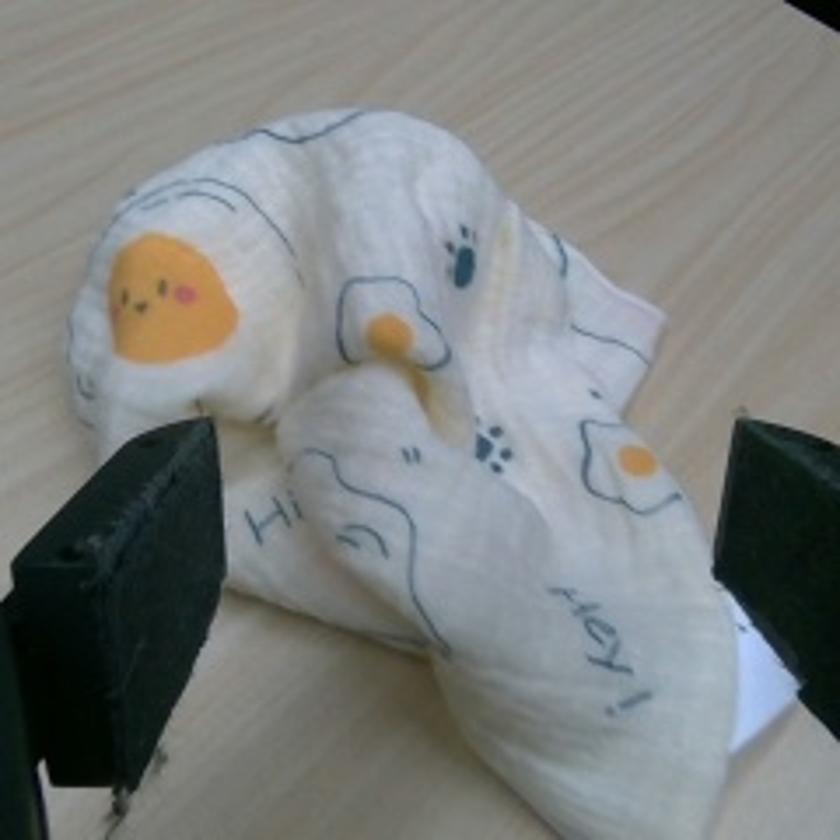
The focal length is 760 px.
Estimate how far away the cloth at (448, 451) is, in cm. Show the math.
True size ≈ 16.9 cm
Edge pixels: (142, 189), (732, 694)
Apparent size = √((732 − 142)² + (694 − 189)²) = 777 px
Depth = focal length × true size / apparent size = 760 × 16.9 / 777 = 16.5 cm
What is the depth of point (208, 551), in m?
0.094
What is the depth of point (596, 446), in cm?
18.6
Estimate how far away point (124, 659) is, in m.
0.069
